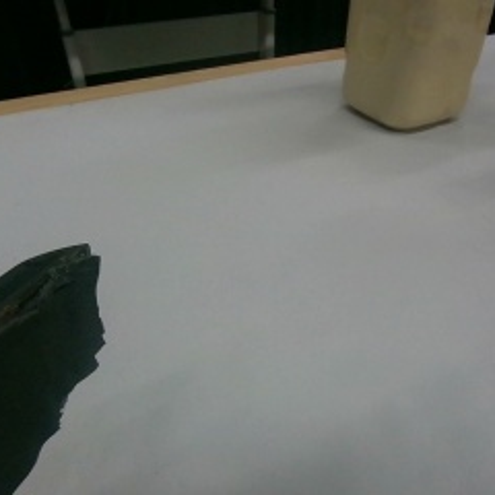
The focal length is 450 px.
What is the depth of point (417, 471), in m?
0.14
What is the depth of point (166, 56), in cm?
169.7
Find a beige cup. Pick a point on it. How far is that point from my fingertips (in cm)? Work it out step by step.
Where the fingertips would meet: pixel (314, 277), depth ≈ 11.4 cm
Beige cup: pixel (413, 38), depth ≈ 30.1 cm
Forward = object depth − fingertip depth = 30.1 − 11.4 = 18.7 cm
Right of the fingertips ≈ 8.3 cm
Down from the fingertips ≈ -14.9 cm
Total distance = √(forward² + right² + down²) = √(18.7² + 8.3² + (-14.9)²) = 25.3 cm
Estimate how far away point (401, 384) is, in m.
0.17
